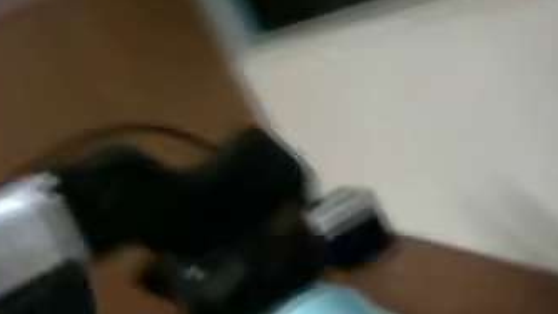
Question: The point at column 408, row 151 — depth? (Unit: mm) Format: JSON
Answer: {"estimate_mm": 752}

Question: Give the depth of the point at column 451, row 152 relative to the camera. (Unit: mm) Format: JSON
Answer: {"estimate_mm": 677}

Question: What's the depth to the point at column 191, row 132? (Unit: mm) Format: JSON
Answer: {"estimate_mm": 994}

